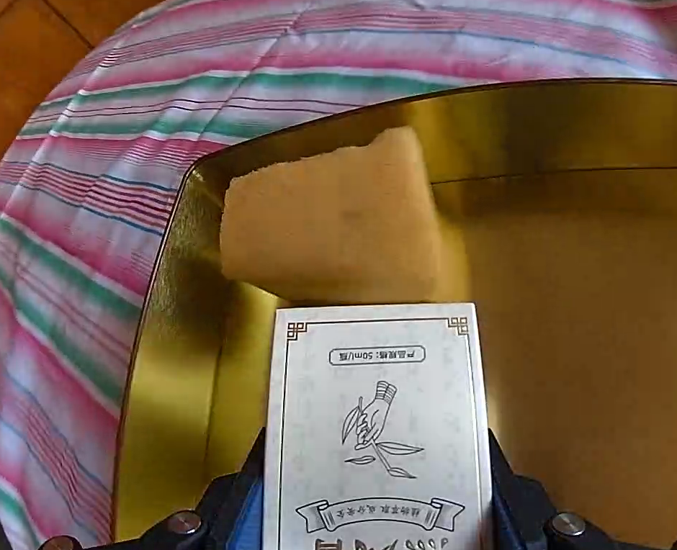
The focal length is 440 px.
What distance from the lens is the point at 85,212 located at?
31.9cm

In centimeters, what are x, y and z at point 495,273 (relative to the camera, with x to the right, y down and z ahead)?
(6.2, -0.1, 16.8)

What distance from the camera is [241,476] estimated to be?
0.292 ft

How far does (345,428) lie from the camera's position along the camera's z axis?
3.61 inches

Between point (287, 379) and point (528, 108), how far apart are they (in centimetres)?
12.8

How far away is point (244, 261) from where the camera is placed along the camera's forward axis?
6.24 inches

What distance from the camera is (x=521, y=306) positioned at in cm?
15.9

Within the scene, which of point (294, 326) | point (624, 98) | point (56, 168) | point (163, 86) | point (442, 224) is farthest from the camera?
point (56, 168)

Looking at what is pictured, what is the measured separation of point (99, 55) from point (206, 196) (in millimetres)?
496

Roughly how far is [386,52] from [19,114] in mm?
692

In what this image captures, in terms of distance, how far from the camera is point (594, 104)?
13.5 cm

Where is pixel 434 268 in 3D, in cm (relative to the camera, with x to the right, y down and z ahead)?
(3.2, -0.2, 14.4)

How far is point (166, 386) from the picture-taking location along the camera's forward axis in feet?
0.546

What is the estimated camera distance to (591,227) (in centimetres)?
15.9

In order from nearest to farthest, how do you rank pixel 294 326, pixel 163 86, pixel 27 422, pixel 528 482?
pixel 528 482 → pixel 294 326 → pixel 27 422 → pixel 163 86

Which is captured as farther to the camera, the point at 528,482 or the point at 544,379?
the point at 544,379

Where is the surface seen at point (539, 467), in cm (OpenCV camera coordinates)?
(7.0, 6.7, 13.3)

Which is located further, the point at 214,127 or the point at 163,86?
the point at 163,86

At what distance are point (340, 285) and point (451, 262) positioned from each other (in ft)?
0.167

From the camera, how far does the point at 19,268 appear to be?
322mm

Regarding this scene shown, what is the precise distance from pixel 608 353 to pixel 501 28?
200 mm

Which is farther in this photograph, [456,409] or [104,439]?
[104,439]

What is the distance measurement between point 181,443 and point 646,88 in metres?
0.229
